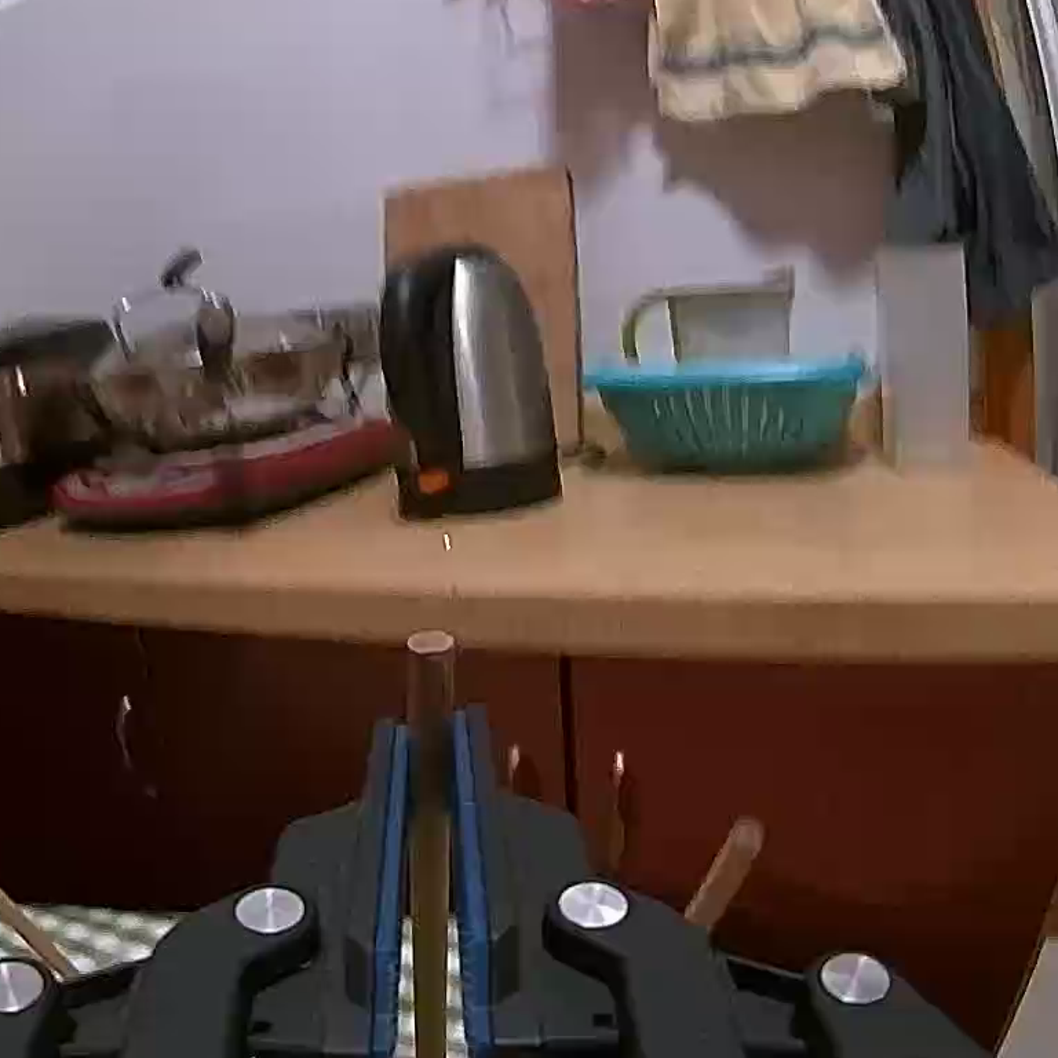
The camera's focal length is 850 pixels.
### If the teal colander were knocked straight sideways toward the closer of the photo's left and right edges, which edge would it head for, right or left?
right

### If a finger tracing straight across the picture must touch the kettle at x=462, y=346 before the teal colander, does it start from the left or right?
left

